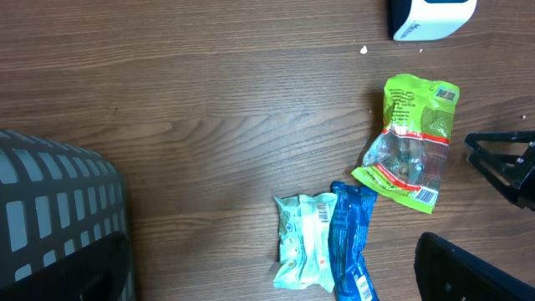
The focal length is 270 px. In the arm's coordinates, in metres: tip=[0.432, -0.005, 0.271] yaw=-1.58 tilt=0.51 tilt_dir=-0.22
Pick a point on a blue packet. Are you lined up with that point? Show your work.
Blue packet: at (352, 216)
Where the gripper would land: (243, 183)
Gap right in the image ≈ 0.141 m
Gap up in the image ≈ -0.040 m
Image right, in the arm's axes = (cos(yaw), sin(yaw)) = (cos(-1.58), sin(-1.58)) = (-0.009, -1.000)
Image up, in the arm's axes = (-sin(yaw), cos(yaw)) = (1.000, -0.009)
Move = gap right × image right + gap up × image up = 0.141 × (-0.009, -1.000) + (-0.040) × (1.000, -0.009) = (-0.041, -0.141) m
Goal = tip + move = (0.432, -0.005) + (-0.041, -0.141) = (0.391, -0.146) m
Distance to move = √((-0.041)² + (-0.141)²) = 0.147 m
Lined up (within 0.02 m)? 0.147 ≥ 0.02, so no
